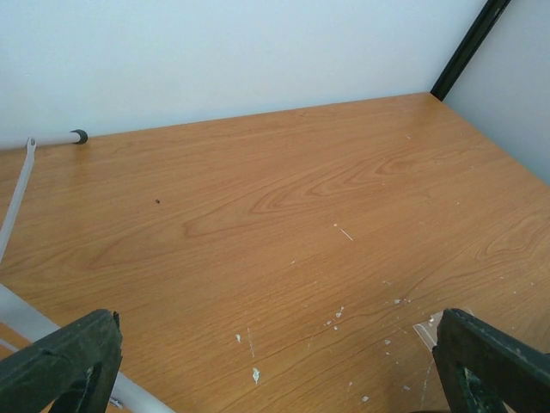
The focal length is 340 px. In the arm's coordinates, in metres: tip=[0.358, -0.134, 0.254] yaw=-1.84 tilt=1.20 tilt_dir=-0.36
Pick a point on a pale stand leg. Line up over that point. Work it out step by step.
Pale stand leg: pixel (26, 314)
Where the gripper would land: below the picture
Error right in the picture ~ -0.183 m
Error up in the picture ~ 0.098 m
Picture right, in the arm's axes = (cos(yaw), sin(yaw)) = (cos(-1.84), sin(-1.84)) = (-0.266, -0.964)
Picture up, in the arm's axes = (-sin(yaw), cos(yaw)) = (0.964, -0.266)
Move = error right * picture right + error up * picture up = -0.183 * (-0.266, -0.964) + 0.098 * (0.964, -0.266) = (0.143, 0.150) m
Goal = tip + move = (0.358, -0.134) + (0.143, 0.150) = (0.501, 0.016) m
Distance to move = sqrt(0.143**2 + 0.150**2) = 0.207 m
Lined up to begin with (within 0.02 m)? 0.207 >= 0.02, so no
